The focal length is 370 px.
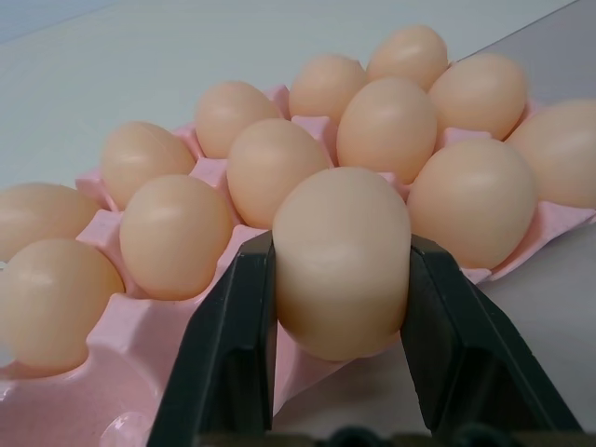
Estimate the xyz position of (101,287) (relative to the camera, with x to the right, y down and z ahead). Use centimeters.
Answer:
(-6.2, 2.0, 11.5)

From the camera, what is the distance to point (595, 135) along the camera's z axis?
0.122 metres

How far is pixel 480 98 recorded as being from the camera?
14.7 cm

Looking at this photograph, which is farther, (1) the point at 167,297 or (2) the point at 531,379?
(1) the point at 167,297

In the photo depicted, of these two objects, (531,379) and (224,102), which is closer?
(531,379)

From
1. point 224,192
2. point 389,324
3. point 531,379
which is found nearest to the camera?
point 531,379

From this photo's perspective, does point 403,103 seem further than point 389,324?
Yes

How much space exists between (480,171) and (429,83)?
81 mm

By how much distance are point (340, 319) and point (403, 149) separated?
3.10 inches

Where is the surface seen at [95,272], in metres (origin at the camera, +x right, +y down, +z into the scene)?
(-0.066, 0.015, 0.118)

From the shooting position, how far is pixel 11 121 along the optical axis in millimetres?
276

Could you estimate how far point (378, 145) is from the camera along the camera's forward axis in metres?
0.137

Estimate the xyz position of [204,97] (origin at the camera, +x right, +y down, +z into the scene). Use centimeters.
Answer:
(-4.4, -6.1, 17.3)

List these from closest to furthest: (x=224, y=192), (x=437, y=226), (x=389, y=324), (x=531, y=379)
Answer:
(x=531, y=379)
(x=389, y=324)
(x=437, y=226)
(x=224, y=192)

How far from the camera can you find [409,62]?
0.178m

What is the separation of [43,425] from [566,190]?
0.180 metres

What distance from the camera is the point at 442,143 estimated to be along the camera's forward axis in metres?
0.147

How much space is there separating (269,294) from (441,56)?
0.529 ft

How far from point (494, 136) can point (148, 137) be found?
145 mm

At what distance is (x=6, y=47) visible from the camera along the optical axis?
389 mm

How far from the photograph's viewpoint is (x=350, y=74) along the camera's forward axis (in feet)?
0.549

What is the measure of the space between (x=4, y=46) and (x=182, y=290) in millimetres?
453

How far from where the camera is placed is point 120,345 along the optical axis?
4.16 inches
